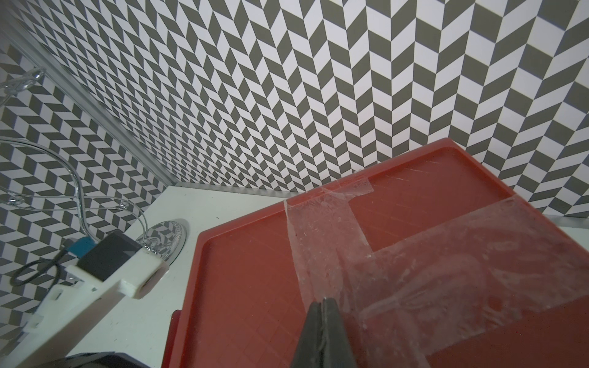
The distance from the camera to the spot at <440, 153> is 17.3 cm.
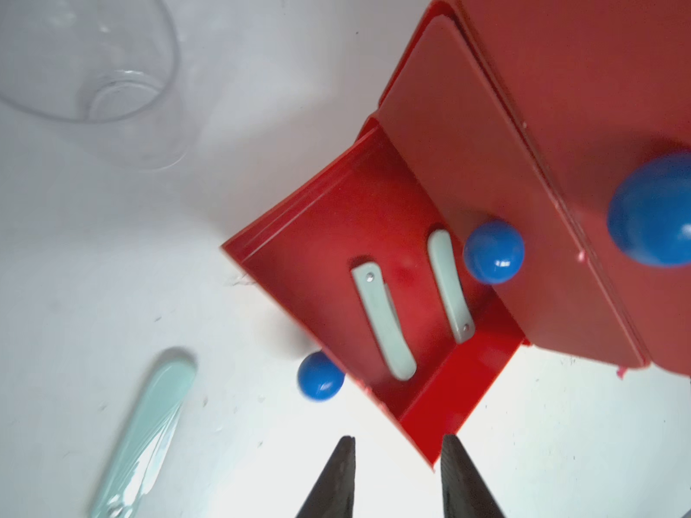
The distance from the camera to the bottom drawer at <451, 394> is 22.4 cm.
